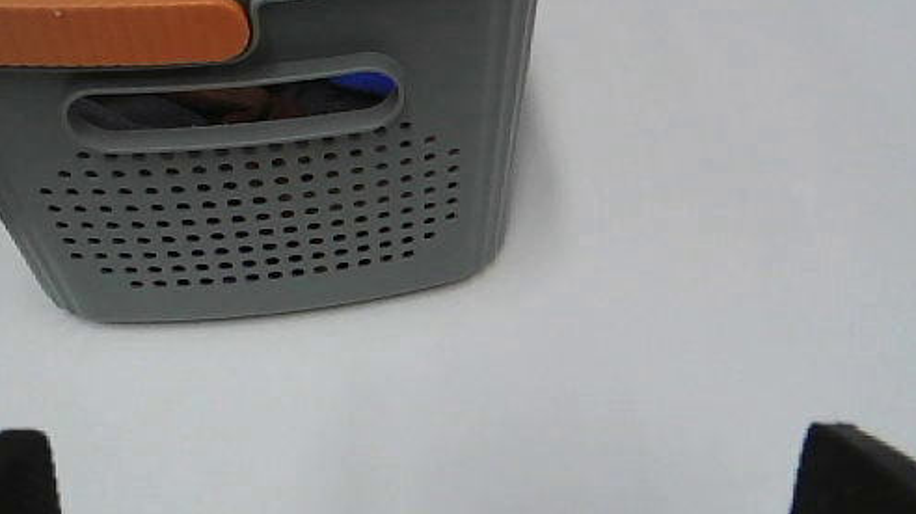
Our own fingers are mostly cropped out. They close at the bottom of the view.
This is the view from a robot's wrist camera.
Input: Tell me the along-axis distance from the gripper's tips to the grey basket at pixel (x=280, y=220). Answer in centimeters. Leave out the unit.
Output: 26.7
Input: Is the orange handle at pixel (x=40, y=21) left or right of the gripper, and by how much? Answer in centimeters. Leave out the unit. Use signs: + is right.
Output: -11.8
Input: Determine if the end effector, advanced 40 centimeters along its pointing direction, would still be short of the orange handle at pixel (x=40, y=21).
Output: no
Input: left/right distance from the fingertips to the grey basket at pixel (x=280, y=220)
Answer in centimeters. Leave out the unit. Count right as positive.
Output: -5.8
